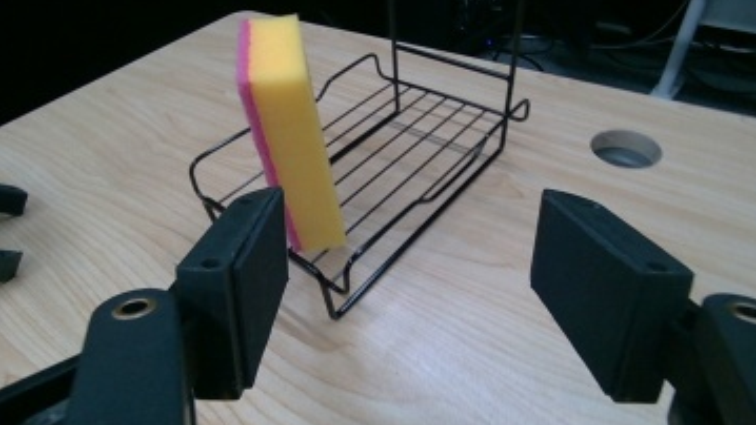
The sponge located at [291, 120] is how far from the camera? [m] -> 0.198 m
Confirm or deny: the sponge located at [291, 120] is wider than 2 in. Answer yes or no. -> no
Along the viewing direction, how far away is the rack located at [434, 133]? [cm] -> 39.2 cm
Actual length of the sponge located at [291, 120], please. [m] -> 0.122 m
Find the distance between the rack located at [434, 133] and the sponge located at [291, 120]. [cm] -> 21.4 cm
